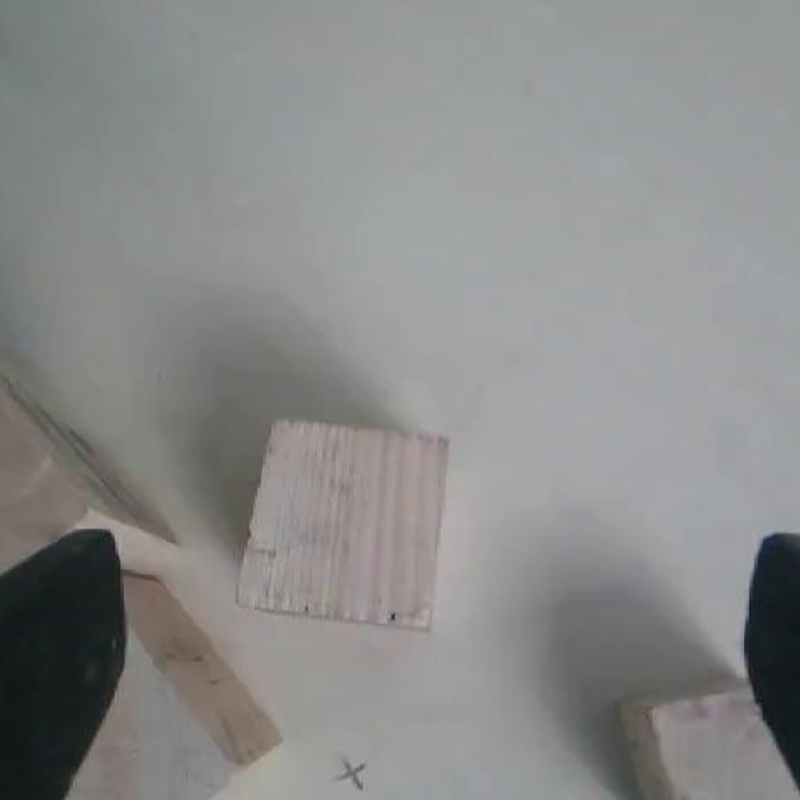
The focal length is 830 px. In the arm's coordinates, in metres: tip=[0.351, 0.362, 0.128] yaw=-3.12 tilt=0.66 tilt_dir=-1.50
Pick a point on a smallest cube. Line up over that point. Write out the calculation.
Smallest cube: pixel (692, 746)
Where the gripper would land: (439, 600)
Error right in the image ≈ 0.064 m
Error up in the image ≈ -0.034 m
Image right, in the arm's axes = (cos(yaw), sin(yaw)) = (cos(-3.12), sin(-3.12)) = (-1.000, -0.022)
Image up, in the arm's axes = (-sin(yaw), cos(yaw)) = (0.022, -1.000)
Move = error right · image right + error up · image up = 0.064 · (-1.000, -0.022) + (-0.034) · (0.022, -1.000) = (-0.065, 0.033) m
Target = tip + move = (0.351, 0.362) + (-0.065, 0.033) = (0.286, 0.395) m
Distance to move = √((-0.065)² + 0.033²) = 0.073 m
Lined up already (within 0.02 m)? 0.073 ≥ 0.02, so no
